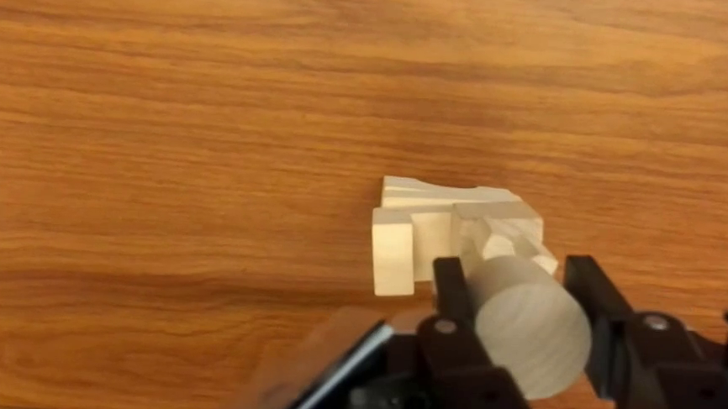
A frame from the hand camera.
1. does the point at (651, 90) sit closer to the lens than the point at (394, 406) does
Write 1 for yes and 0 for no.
0
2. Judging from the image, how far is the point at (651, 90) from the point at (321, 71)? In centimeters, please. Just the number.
15.8
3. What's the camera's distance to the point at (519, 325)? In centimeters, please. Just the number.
14.7
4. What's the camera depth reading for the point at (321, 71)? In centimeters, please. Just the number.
29.7
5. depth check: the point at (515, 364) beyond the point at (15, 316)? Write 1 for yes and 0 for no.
0
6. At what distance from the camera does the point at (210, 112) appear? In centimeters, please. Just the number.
30.4
